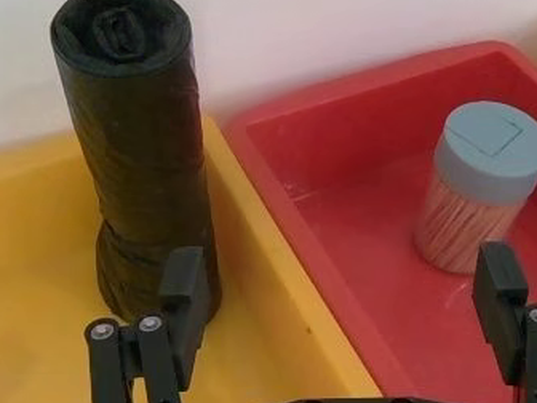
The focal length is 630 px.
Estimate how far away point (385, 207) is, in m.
0.37
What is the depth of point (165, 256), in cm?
25.1
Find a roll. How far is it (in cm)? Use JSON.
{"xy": [135, 143], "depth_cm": 19.8}
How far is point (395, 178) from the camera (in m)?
0.38
